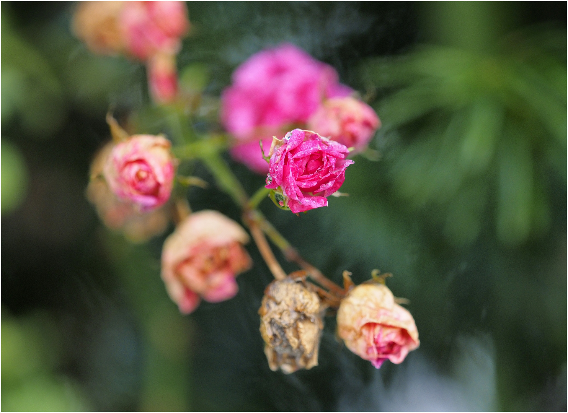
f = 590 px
For the dried rose bud at 204,259, is its width over 9 millimetres?
Yes.
What's the range from the camera to the dried rose bud at 204,259 in millimetres? Digits only.
145
